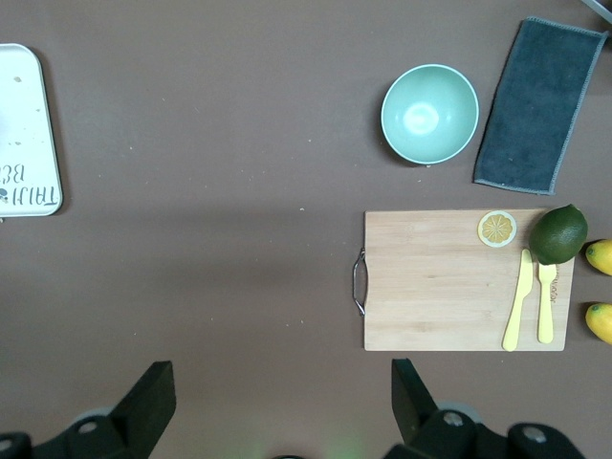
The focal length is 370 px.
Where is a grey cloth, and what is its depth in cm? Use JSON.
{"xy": [553, 56], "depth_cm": 53.1}
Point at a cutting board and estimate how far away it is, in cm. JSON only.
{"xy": [441, 287], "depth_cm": 60.0}
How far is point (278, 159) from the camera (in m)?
0.58
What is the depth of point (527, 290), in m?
0.59
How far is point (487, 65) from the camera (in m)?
0.54
